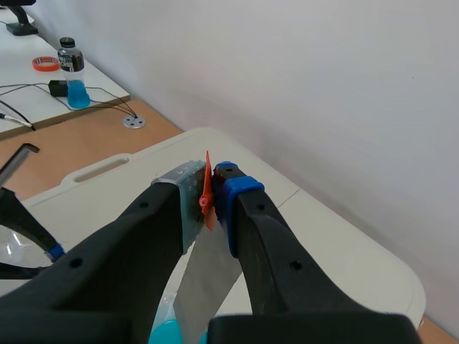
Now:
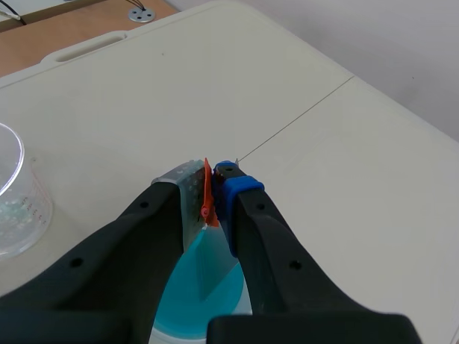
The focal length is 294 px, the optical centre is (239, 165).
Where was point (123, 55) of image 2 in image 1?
[127, 176]
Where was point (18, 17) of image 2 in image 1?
[29, 125]
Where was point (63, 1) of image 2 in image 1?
[69, 110]
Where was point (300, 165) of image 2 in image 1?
hidden
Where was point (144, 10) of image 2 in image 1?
[136, 117]
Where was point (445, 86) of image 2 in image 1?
[372, 192]
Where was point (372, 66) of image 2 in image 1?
[319, 173]
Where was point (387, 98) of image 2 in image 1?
[326, 206]
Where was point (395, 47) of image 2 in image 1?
[333, 161]
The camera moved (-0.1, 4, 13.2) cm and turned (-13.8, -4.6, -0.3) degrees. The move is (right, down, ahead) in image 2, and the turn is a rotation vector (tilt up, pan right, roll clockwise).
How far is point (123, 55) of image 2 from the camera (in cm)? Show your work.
Same point in image 1: (127, 176)
Lens distortion: small
With the camera's turn undone = (127, 176) rotated by (13.8, 4.6, 0.3) degrees = (152, 104)
Shift in y = 104 − 55 = 49 px
Pixels from centre = 104 − 165 = -61 px
Depth = (focal length × move down − pixels from centre × move ahead) / shift = (294 × 4 − (-61) × 13.2) / 49 = (1176 − (-805.2)) / 49 = 1981.2 / 49 = 40.4 cm
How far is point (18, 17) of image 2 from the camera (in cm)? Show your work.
Same point in image 1: (29, 125)
Lens distortion: too large to triangulate
Depth by eye ≈ 72.5 cm
